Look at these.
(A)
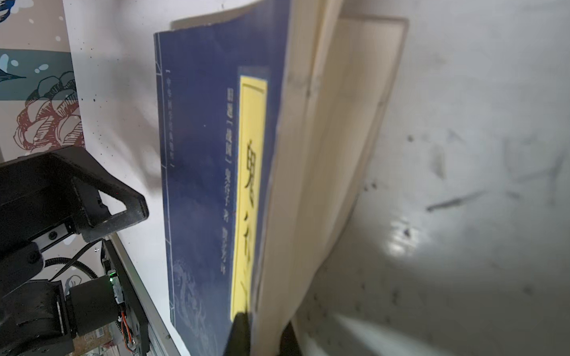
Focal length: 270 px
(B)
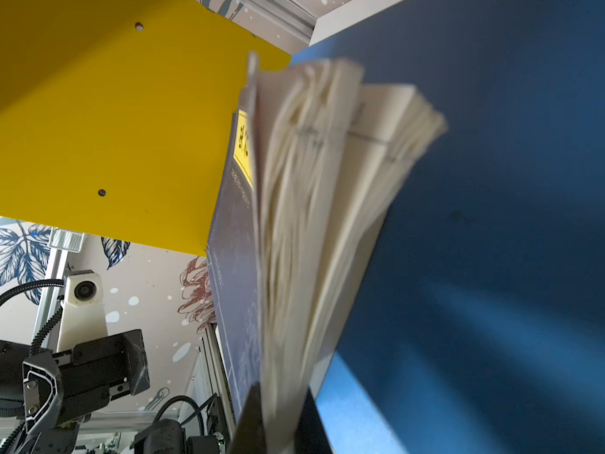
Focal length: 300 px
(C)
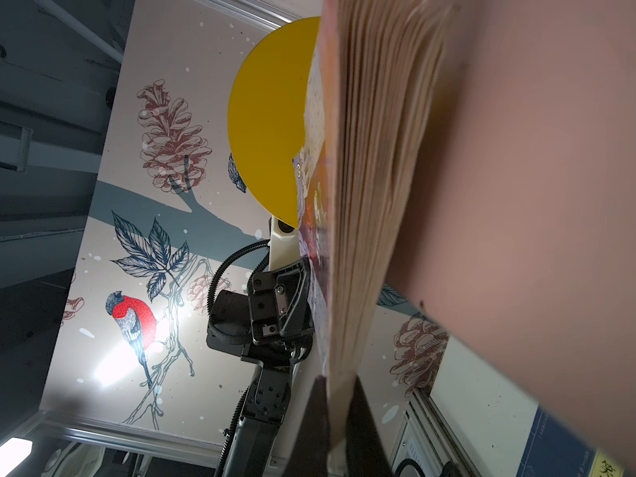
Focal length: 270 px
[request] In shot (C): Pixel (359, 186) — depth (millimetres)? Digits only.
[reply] 69
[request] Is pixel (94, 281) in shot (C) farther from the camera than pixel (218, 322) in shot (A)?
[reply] yes
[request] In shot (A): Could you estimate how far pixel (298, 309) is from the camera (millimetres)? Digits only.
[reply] 104
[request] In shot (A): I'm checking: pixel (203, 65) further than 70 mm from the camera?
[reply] yes
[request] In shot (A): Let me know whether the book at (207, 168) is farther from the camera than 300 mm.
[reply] no
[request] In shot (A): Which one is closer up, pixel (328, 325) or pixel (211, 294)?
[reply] pixel (328, 325)
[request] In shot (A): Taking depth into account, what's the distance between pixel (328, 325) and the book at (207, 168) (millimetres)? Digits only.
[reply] 73
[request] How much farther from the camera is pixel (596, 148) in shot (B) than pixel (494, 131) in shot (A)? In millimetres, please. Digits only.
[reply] 30
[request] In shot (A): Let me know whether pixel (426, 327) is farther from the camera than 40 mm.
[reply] yes
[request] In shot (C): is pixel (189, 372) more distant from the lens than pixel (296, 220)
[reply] yes
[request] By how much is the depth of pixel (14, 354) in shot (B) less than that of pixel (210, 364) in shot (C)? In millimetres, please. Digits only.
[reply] 413
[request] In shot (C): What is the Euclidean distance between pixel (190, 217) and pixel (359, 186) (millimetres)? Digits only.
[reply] 707
